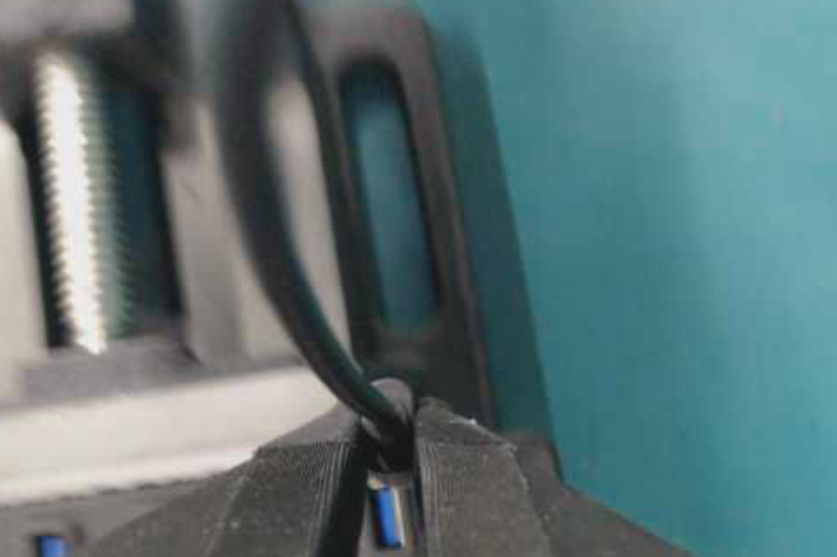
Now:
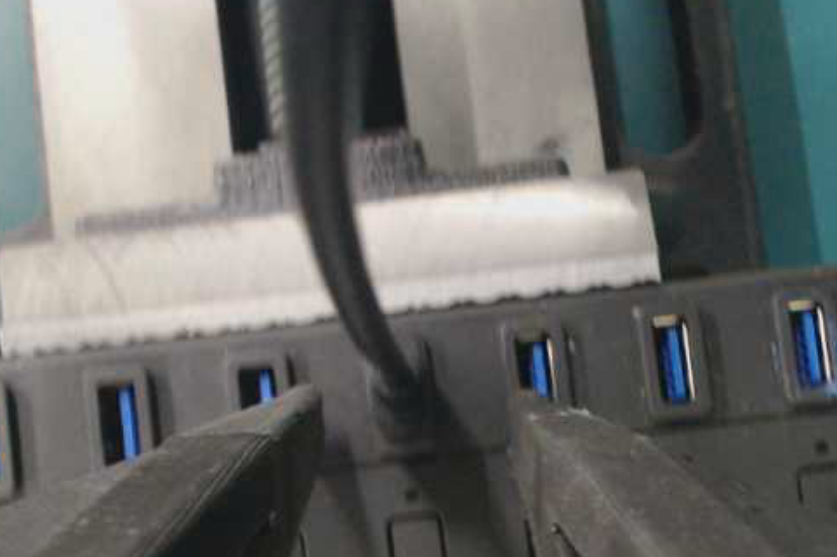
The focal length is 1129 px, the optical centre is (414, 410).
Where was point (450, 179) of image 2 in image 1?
[213, 373]
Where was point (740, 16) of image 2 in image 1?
[481, 218]
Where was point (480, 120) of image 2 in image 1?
[251, 317]
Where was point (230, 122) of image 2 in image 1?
[44, 324]
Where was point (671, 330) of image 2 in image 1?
[389, 488]
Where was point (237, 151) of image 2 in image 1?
[50, 348]
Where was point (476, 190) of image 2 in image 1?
[232, 381]
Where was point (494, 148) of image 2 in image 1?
[263, 339]
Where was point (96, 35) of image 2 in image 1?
out of view
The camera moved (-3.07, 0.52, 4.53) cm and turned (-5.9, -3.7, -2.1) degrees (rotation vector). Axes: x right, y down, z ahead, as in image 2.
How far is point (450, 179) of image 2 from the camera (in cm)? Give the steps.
Match in image 1: (213, 373)
Lens distortion: small
Without the rotation = (213, 373) rotated by (5.9, 3.7, 2.1) degrees = (290, 251)
Parallax in x = 290 - 450 = -160 px
Pixels from centre = 290 - 414 = -124 px
Depth = (focal length * move right - pixels from centre * move ahead) / parallax = (1129 * (-3.07) - (-124) * 4.53) / (-160) = (-3466.03 - (-561.72)) / (-160) = -2904.31 / (-160) = 18.2 cm
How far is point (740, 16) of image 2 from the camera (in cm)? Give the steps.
Match in image 1: (481, 218)
Lens distortion: small
Without the rotation = (481, 218) rotated by (5.9, 3.7, 2.1) degrees = (566, 98)
Parallax in x = 566 - 740 = -174 px
Pixels from centre = 566 - 414 = 152 px
Depth = (focal length * move right - pixels from centre * move ahead) / parallax = (1129 * (-3.07) - 152 * 4.53) / (-174) = (-3466.03 - 688.56) / (-174) = -4154.59 / (-174) = 23.9 cm
